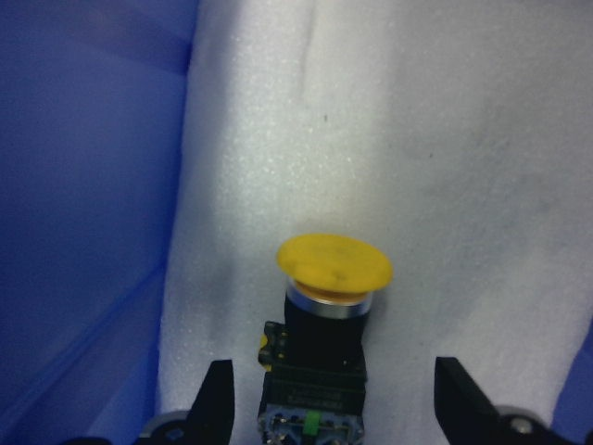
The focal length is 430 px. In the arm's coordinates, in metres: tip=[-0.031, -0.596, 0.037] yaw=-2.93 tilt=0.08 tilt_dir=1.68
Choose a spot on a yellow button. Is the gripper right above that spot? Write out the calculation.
Yellow button: pixel (326, 261)
Spot straight below the gripper: (332, 378)
Gap right in the picture ≈ -0.002 m
Gap up in the picture ≈ 0.045 m
Picture right, in the arm's axes = (cos(yaw), sin(yaw)) = (cos(-2.93), sin(-2.93)) = (-0.978, -0.210)
Picture up, in the arm's axes = (-sin(yaw), cos(yaw)) = (0.210, -0.978)
Move = gap right · picture right + gap up · picture up = -0.002 · (-0.978, -0.210) + 0.045 · (0.210, -0.978) = (0.011, -0.044) m
Target = tip + move = (-0.031, -0.596) + (0.011, -0.044) = (-0.020, -0.640) m
Length of the move = √(0.011² + (-0.044)²) = 0.045 m
Lined up (within 0.02 m)? 0.045 ≥ 0.02, so no
